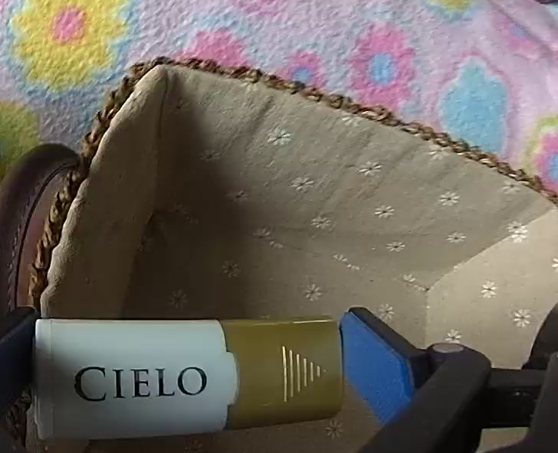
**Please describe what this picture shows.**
A gripper holds a white and olive-gold item labelled "CIELO" over an open container lined with beige floral fabric and edged with brown braided trim, which rests on a colourful flower-patterned fabric.

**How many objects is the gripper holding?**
One object

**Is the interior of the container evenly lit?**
No, part of the interior is in noticeable shadow, while other areas are brighter.

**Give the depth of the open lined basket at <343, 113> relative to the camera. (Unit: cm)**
The depth is 23.2 cm.

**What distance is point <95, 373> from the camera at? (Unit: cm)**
It's about 12.1 cm away.

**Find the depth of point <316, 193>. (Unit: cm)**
It's roughly 26.8 cm from the lens.

